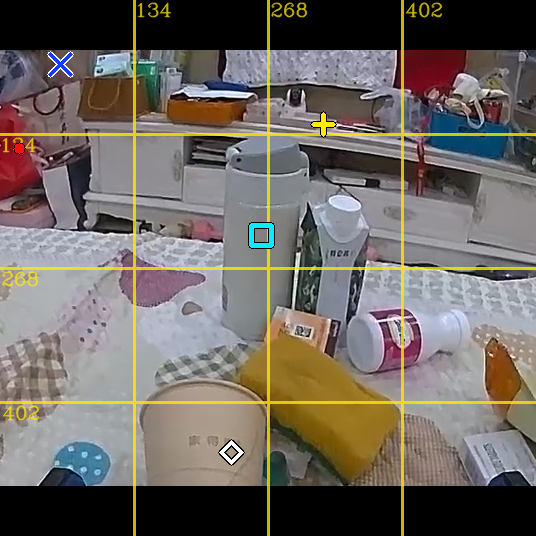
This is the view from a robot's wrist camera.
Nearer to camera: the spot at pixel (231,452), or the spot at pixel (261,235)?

It looks like the spot at pixel (231,452) is nearer.

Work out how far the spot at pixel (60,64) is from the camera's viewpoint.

2.11 m.

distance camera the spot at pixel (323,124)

1.89 m from the camera.

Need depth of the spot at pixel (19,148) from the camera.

Somewhere near 1.94 m.

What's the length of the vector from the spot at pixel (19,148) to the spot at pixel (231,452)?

Straight line: 2.09 m.

